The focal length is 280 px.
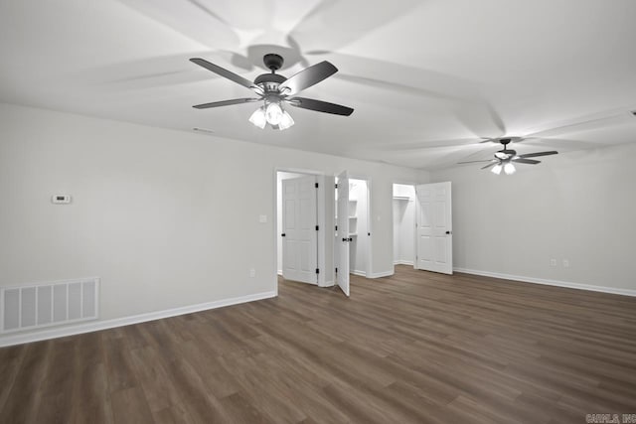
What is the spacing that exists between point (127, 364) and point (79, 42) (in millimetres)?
2693

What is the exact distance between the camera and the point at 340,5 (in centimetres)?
169

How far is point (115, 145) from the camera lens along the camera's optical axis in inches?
143

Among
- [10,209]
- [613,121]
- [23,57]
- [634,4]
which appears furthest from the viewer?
[613,121]

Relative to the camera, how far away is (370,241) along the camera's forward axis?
20.4ft

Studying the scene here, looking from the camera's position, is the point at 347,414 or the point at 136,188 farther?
the point at 136,188

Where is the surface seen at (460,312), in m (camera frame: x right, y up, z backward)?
(2.01, -1.42, -3.99)

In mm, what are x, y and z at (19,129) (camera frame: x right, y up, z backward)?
(-3319, 917, -3148)

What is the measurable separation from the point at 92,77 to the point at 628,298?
7.84 metres

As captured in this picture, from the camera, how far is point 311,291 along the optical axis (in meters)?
5.18

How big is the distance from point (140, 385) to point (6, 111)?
330 centimetres

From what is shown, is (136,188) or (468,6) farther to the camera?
(136,188)

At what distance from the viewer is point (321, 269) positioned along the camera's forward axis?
219 inches

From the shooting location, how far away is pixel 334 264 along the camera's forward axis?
5750 millimetres

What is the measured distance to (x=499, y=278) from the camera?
620 centimetres

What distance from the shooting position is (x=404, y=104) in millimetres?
3141

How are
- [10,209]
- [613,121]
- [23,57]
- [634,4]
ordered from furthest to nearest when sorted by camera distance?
[613,121] > [10,209] > [23,57] > [634,4]

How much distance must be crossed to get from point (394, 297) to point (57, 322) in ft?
14.9

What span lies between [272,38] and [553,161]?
610 centimetres

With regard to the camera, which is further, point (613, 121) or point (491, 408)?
point (613, 121)

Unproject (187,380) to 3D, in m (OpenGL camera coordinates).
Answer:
(-1.08, -1.39, -2.33)

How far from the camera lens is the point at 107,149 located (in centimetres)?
358

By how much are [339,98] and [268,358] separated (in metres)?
2.70
